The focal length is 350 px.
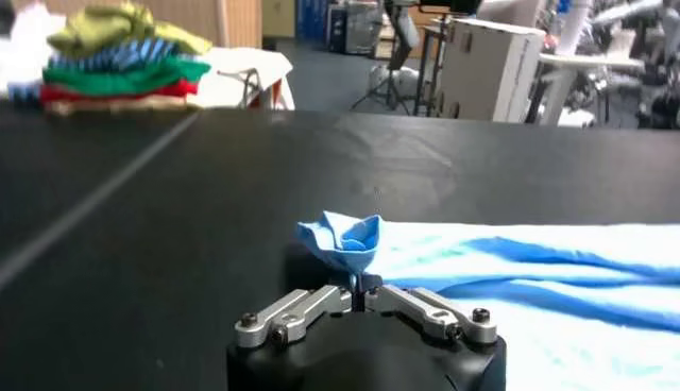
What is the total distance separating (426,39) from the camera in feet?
9.637

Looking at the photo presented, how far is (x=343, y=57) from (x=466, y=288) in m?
5.886

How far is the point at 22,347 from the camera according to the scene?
0.196 meters

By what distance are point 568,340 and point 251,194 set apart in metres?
0.287

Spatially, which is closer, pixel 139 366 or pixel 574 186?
pixel 139 366

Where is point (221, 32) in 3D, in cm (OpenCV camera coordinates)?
(-64.3, -88.9, 187.6)

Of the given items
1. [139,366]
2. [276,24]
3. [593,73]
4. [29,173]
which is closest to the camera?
[139,366]

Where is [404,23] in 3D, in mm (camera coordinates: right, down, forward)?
(614, -1656, 3330)

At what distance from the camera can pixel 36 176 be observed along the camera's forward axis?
1.174 ft

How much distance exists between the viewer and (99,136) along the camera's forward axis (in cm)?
45.3

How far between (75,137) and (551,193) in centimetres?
58.2

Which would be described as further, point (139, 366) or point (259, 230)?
point (259, 230)

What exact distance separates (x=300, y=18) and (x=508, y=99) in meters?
6.970

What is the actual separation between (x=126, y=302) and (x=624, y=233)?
393 mm

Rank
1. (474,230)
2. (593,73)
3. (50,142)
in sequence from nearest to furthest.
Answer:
(474,230)
(50,142)
(593,73)

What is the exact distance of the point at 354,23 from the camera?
18.963 ft

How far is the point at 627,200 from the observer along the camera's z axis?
37.5cm

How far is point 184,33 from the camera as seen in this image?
2.182ft

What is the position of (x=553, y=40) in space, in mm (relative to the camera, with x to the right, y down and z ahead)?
(813, -595, 1320)

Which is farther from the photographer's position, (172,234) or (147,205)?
(147,205)

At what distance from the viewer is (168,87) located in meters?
0.558

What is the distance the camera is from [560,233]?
0.291 m

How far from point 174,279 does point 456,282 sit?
20.2 centimetres
